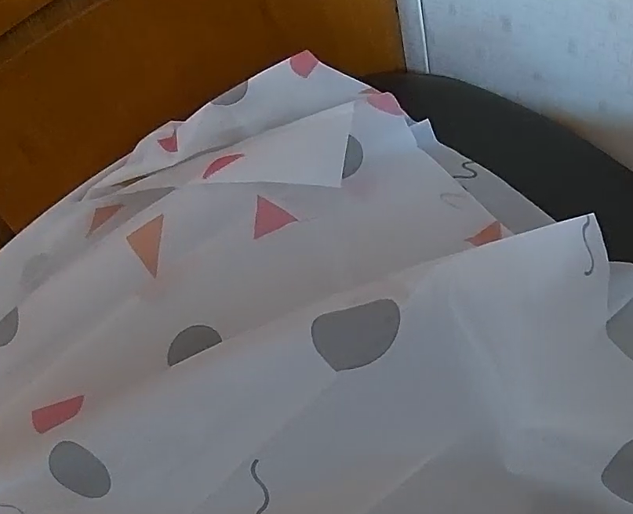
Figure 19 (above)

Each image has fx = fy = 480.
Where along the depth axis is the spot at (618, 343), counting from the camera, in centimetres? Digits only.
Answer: 18.7
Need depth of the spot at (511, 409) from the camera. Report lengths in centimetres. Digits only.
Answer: 14.2
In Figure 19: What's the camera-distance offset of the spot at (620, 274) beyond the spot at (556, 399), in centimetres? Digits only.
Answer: 6.4
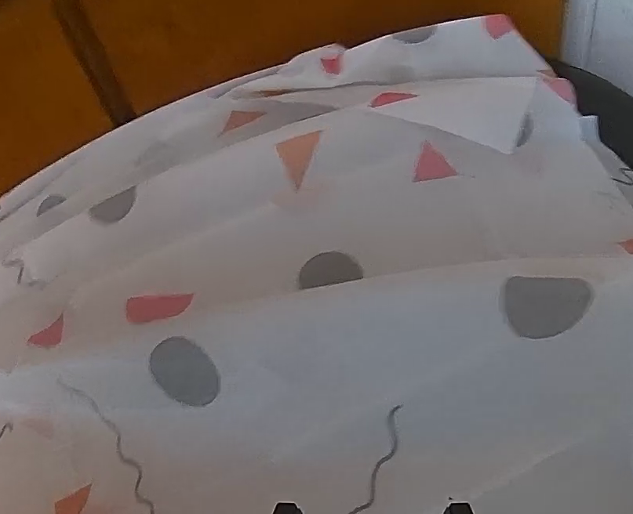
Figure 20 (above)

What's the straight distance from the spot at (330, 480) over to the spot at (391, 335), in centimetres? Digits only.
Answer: 5.9
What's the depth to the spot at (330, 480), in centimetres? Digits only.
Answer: 16.4
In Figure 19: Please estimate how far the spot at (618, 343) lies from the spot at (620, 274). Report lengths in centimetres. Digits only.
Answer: 3.8
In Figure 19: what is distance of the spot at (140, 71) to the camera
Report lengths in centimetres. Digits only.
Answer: 33.6
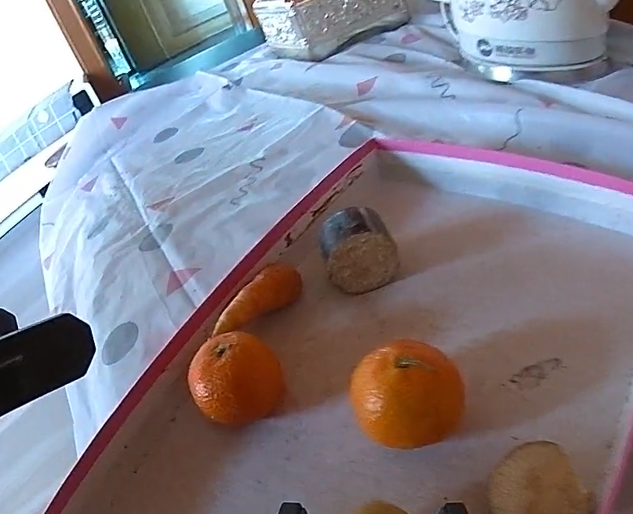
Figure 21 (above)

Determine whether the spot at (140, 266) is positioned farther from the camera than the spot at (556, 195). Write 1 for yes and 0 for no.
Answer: 1
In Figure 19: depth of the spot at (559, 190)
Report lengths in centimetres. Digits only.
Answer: 26.3
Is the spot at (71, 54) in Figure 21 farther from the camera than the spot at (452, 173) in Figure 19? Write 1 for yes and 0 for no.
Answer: 1
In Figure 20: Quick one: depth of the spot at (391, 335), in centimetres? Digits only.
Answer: 15.9
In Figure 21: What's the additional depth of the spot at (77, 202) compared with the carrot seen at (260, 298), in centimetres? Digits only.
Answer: 27.7
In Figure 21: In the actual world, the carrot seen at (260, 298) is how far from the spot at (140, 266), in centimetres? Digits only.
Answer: 14.8
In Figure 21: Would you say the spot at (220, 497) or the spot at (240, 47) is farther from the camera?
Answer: spot at (240, 47)
